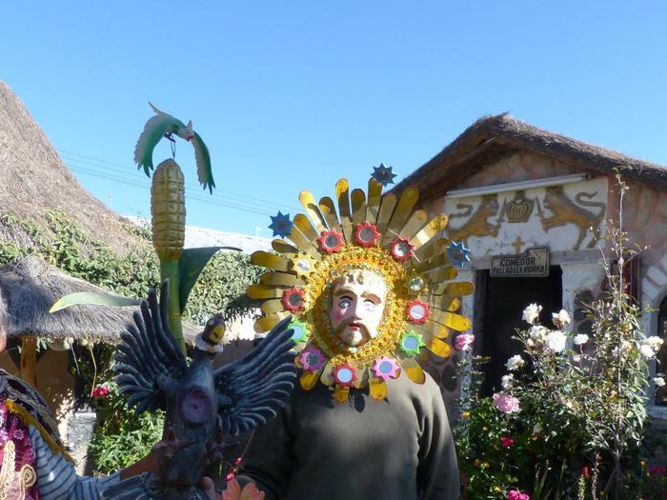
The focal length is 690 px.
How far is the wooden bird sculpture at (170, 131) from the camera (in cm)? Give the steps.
Opposite edges: (134, 155), (214, 182)
Real span: about 19.6 cm
Span in the image = sqrt((214 - 134)^2 + (182 - 155)^2) = 84 px
Depth = focal length * real span / span in the image = 690 * 19.6 / 84 = 161.0 cm
